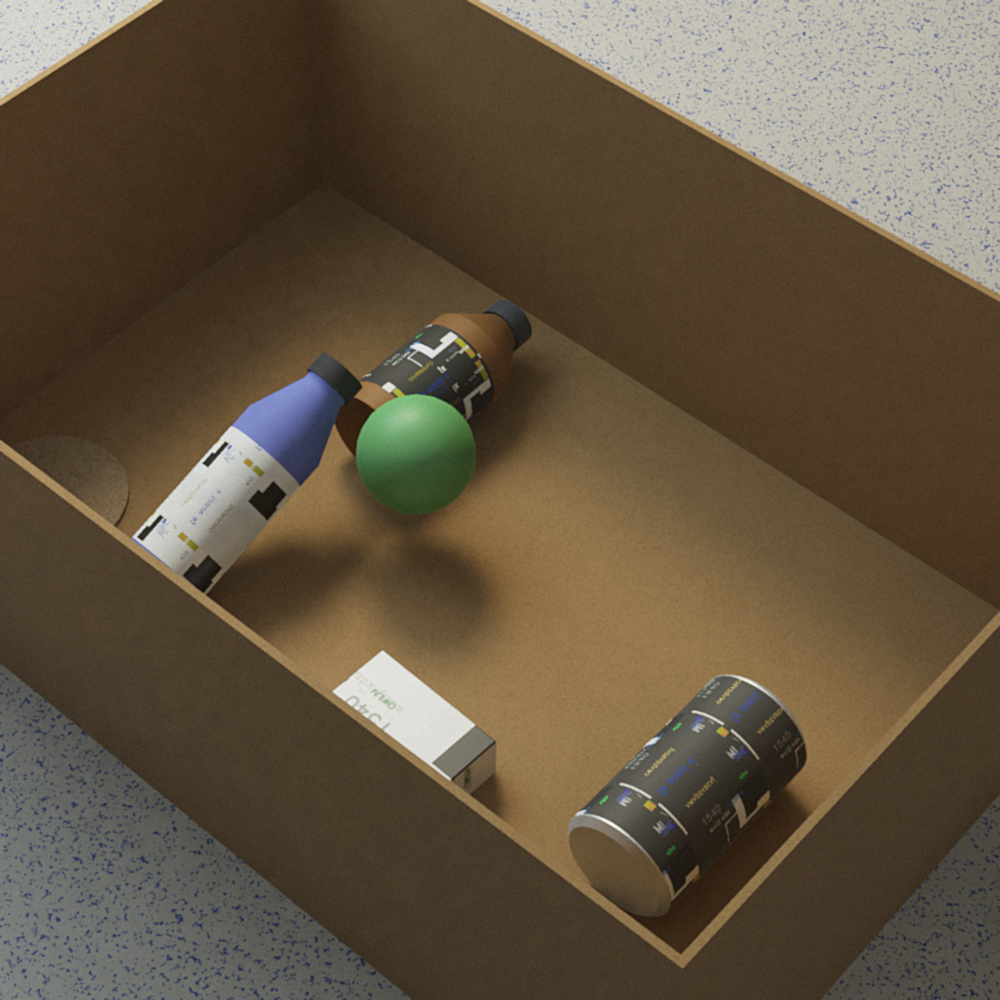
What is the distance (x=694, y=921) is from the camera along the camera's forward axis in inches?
46.49

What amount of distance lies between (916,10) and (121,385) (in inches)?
25.27

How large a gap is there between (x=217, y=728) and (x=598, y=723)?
0.237 meters

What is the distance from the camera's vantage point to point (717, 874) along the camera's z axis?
1.198 meters

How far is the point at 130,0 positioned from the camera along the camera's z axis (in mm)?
1653

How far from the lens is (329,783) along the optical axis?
3.477 feet

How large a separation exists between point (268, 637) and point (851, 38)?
2.118 ft

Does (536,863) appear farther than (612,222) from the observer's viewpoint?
No

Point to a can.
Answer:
[687, 795]

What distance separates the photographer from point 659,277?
134.0 centimetres

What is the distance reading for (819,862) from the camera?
3.297ft

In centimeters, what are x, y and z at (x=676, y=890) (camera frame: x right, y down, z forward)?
(8.7, 19.3, 114.7)

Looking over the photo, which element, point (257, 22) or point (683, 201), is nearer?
point (683, 201)

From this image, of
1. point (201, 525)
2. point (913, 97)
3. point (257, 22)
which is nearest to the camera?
point (201, 525)

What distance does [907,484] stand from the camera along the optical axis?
1298 mm

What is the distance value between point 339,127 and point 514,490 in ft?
0.919

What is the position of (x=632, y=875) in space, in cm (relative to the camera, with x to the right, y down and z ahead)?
(6.6, 18.6, 114.9)

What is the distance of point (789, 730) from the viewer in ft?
3.896
